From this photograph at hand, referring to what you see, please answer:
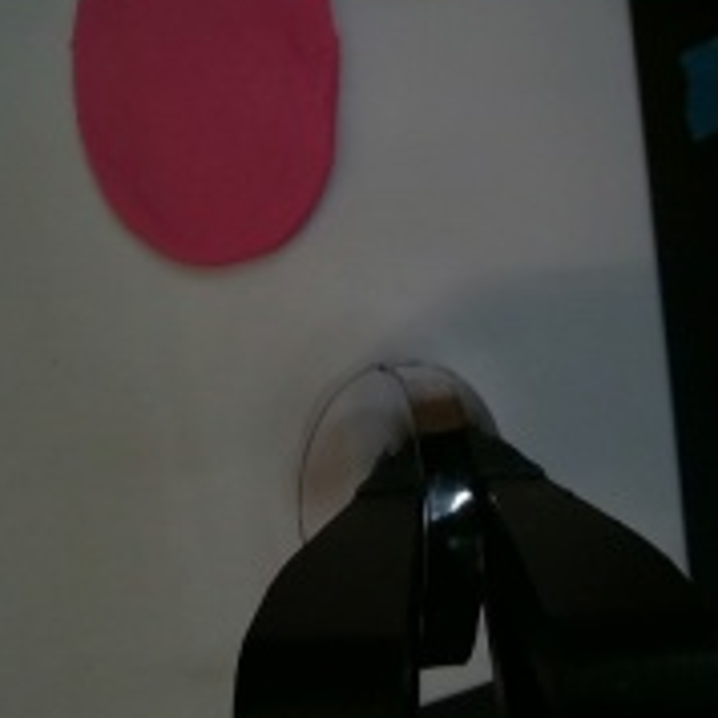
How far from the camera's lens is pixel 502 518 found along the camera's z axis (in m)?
0.10

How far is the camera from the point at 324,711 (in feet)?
0.23

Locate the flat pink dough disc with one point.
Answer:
(215, 78)

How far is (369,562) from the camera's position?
0.292 feet

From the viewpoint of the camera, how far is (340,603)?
3.18 inches

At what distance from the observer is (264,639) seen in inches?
2.96

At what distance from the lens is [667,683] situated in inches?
2.65

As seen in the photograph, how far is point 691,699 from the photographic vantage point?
0.07 metres

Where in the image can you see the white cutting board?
(131, 522)

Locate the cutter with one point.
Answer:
(405, 441)

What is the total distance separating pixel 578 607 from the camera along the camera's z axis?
0.07m

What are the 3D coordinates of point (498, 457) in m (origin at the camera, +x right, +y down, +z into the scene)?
(0.027, 0.014, 0.119)

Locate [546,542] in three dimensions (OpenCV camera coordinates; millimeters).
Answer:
(27, 20, 89)
